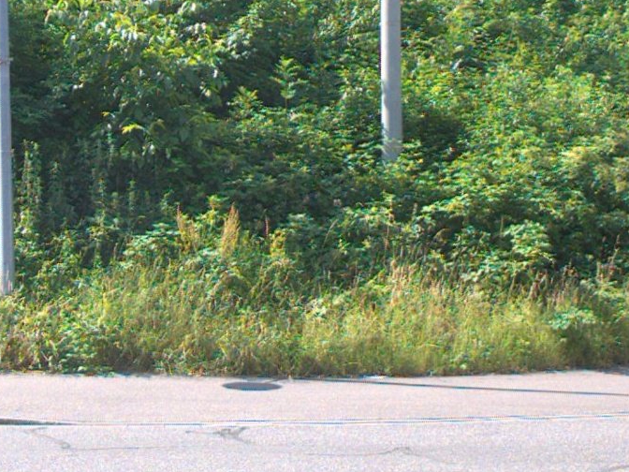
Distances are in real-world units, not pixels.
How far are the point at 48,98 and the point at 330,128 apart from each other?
13.4ft

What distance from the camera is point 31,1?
2264 centimetres

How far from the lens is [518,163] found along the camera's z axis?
1968 cm

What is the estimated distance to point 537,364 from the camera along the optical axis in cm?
1745

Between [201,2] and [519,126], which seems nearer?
[519,126]

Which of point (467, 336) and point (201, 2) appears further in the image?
point (201, 2)

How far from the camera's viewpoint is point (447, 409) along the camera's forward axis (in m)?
13.9

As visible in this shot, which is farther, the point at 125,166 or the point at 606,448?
the point at 125,166

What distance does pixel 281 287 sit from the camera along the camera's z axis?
17719 millimetres

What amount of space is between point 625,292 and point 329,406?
6264 mm

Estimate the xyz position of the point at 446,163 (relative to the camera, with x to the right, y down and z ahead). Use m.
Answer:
(1.60, -0.86, 19.09)

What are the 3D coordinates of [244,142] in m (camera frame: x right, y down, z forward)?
(-0.91, -1.15, 19.61)

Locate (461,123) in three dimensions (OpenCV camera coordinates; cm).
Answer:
(200, -148, 2129)

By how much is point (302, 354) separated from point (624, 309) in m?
4.53

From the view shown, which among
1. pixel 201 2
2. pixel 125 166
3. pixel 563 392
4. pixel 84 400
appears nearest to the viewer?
pixel 84 400

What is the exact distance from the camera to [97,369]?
15974mm

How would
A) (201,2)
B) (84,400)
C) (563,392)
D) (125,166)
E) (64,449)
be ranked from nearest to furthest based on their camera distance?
1. (64,449)
2. (84,400)
3. (563,392)
4. (125,166)
5. (201,2)

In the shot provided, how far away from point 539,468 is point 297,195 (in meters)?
9.08

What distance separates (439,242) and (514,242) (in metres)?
0.92

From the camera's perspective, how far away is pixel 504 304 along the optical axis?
1798cm

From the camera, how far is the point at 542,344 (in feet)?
57.5

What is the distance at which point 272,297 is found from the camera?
17331 millimetres

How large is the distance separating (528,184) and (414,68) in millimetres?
5220
